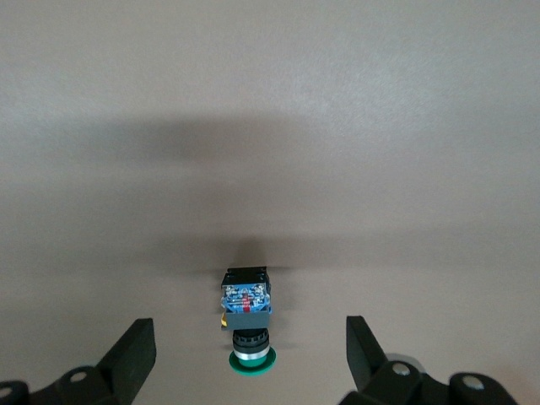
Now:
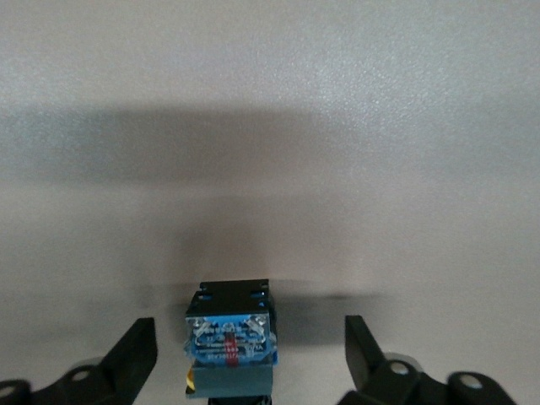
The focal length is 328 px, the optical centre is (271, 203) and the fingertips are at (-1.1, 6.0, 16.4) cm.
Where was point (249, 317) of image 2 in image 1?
[255, 285]
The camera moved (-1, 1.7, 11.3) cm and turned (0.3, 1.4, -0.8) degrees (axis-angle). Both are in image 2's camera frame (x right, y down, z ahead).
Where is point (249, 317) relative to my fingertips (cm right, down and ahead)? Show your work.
Same point in image 1: (255, 285)
Lens distortion: small
Without the rotation = (255, 285) rotated by (-0.3, -1.4, 0.8) degrees = (246, 287)
Parallax in y = 287 - 317 = -30 px
Pixels from centre = 287 - 203 = 84 px
Depth = (focal length · move down - pixels from centre · move ahead) / parallax = (328 · 1.7 - 84 · 11.3) / (-30) = (557.6 - 949.2) / (-30) = -391.6 / (-30) = 13.1 cm
Right of the camera = (x - centre x) · depth / focal length = (249 - 271) · 13.1 / 328 = -0.9 cm
Down from the camera = (y - centre y) · depth / focal length = (317 - 203) · 13.1 / 328 = 4.6 cm
From the fingertips = (right, down, depth) - fingertips = (-0.9, 4.6, 13.1) - (-1.1, 6.0, 16.4) = (0.2, -1.4, -3.3) cm
Between the fingers? no
